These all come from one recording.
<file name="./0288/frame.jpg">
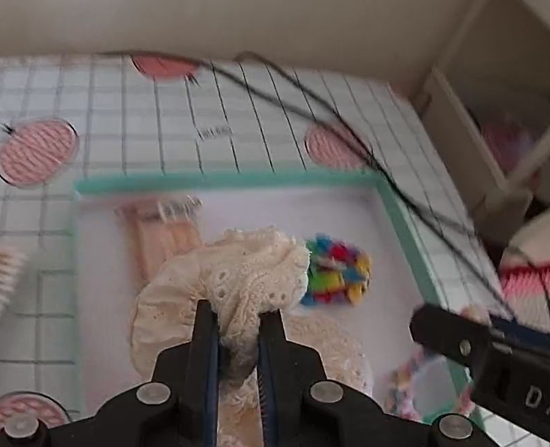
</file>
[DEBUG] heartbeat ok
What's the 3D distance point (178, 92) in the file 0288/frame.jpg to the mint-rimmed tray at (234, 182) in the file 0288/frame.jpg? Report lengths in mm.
Estimated: 124 millimeters.
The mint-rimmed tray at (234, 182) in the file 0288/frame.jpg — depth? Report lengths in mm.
Estimated at 286 millimeters.
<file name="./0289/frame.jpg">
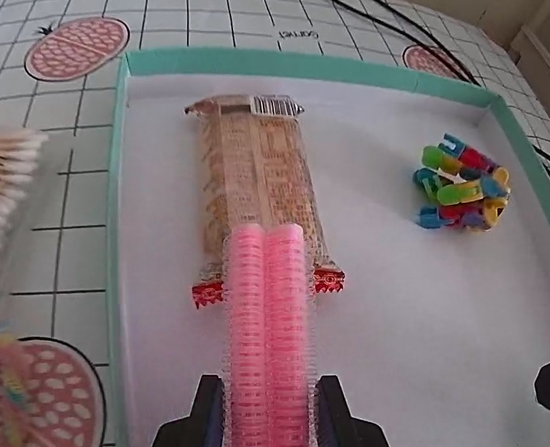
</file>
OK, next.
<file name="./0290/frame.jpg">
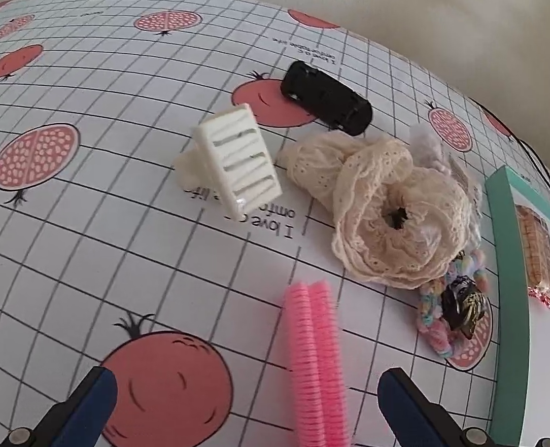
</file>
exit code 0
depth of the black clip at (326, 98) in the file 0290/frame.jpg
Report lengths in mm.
Somewhere near 216 millimeters.
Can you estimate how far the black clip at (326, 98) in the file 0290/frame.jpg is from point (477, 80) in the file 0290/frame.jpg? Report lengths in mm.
My estimate is 364 millimeters.
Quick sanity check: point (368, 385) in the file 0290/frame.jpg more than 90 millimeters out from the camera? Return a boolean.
True
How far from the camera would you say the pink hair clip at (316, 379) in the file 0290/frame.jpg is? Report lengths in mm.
119 millimeters from the camera.
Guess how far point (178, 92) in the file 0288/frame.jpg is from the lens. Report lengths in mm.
353 millimeters.
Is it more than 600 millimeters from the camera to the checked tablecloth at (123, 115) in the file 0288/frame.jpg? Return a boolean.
False
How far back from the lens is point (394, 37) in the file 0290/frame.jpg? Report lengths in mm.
I'd say 389 millimeters.
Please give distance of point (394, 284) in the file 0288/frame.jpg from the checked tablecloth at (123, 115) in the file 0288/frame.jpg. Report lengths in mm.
approx 249 millimeters
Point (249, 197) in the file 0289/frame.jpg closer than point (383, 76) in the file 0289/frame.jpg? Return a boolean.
True
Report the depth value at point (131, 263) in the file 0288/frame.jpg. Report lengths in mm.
The camera is 249 millimeters from point (131, 263) in the file 0288/frame.jpg.
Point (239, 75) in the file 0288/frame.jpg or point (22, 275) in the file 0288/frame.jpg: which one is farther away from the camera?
Point (239, 75) in the file 0288/frame.jpg lies farther out.
